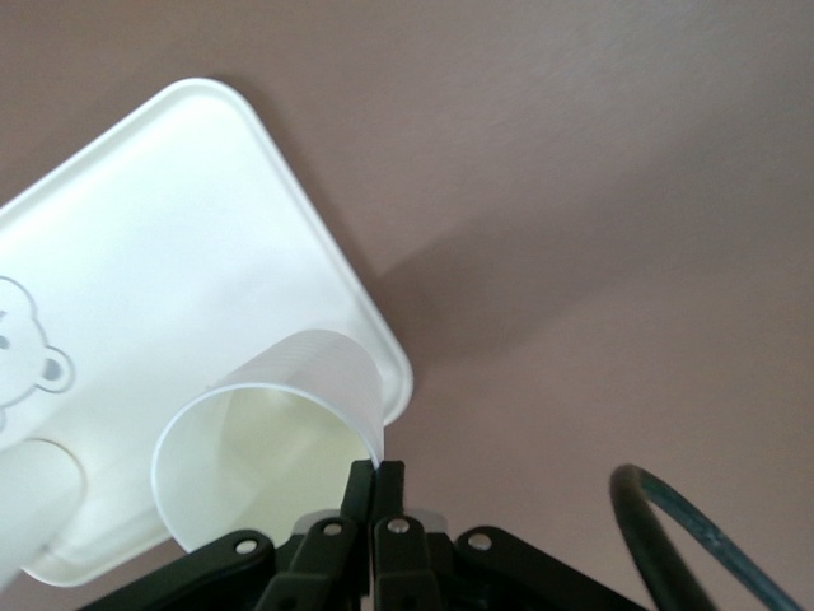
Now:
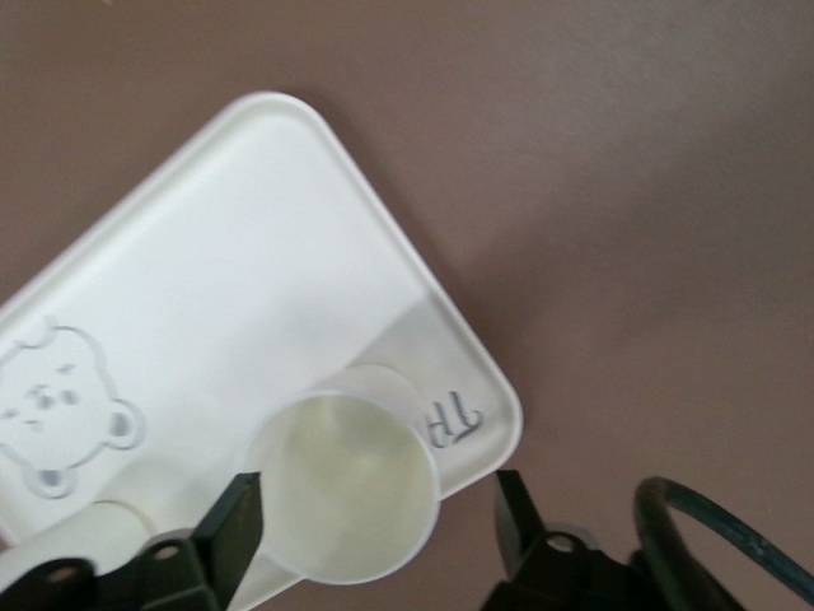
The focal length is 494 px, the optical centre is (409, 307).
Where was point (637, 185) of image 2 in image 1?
[522, 192]
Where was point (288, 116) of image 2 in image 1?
[217, 102]
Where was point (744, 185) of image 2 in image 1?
[610, 201]
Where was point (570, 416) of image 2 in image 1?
[455, 386]
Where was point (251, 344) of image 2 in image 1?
[177, 305]
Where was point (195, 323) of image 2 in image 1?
[126, 284]
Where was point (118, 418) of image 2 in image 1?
[51, 363]
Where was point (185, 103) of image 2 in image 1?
[120, 77]
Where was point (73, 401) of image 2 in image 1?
[6, 345]
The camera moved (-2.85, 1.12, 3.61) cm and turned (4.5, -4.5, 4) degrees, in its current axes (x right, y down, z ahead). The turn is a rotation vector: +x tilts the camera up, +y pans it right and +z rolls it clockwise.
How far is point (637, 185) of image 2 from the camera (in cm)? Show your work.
In image 1: (522, 192)
Lens distortion: small
Without the rotation = (522, 192) rotated by (-4.5, 4.5, -4) degrees = (554, 221)
Disparity in x = 554 − 637 = -83 px
Pixels from centre = 554 − 409 = 145 px
Depth = (focal length × move right − pixels from centre × move ahead) ÷ disparity = (494 × (-2.85) − 145 × 3.61) ÷ (-83) = (-1407.9 − 523.45) ÷ (-83) = -1931.35 ÷ (-83) = 23.3 cm
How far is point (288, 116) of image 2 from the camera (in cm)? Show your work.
In image 1: (217, 102)
Lens distortion: small
Without the rotation = (217, 102) rotated by (-4.5, 4.5, -4) degrees = (253, 163)
Disparity in y = 163 − 116 = 47 px
Pixels from centre = 163 − 307 = -144 px
Depth = (focal length × move down − pixels from centre × move ahead) ÷ disparity = (494 × 1.12 − (-144) × 3.61) ÷ 47 = (553.28 − (-519.84)) ÷ 47 = 1073.12 ÷ 47 = 22.8 cm
